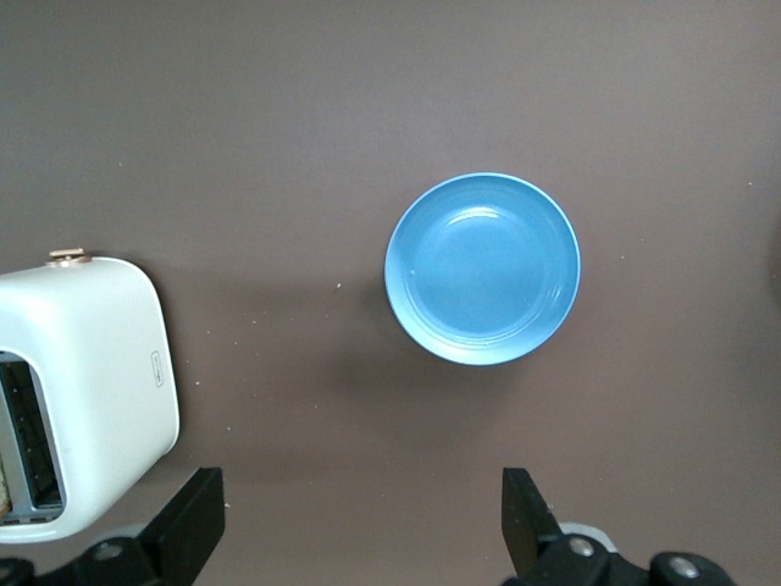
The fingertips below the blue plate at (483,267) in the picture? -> Yes.
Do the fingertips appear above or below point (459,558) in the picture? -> The fingertips appear above point (459,558) in the picture.
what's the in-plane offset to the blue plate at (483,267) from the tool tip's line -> Move 4 inches to the right and 3 inches up.
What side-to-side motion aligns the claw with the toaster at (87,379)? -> Just about 10 inches to the left.
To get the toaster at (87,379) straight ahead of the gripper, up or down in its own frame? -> In the end effector's frame, the vertical direction toward the toaster at (87,379) is down.
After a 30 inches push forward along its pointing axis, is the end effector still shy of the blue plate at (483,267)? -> no
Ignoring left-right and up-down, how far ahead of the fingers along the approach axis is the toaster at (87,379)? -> 9 inches from the fingertips.
